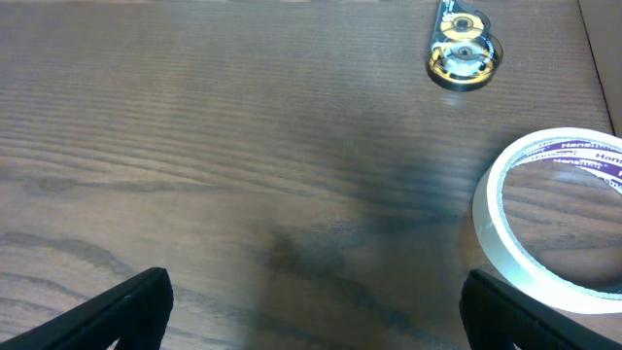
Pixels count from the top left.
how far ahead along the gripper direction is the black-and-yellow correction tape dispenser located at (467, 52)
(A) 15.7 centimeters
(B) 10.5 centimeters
(A) 15.7 centimeters

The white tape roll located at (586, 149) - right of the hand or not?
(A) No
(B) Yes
(B) Yes

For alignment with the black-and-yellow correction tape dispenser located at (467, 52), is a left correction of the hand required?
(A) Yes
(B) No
(B) No

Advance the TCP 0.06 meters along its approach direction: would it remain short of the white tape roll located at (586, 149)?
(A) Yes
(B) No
(A) Yes

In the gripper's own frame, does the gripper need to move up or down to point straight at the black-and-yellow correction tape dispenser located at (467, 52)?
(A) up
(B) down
(A) up

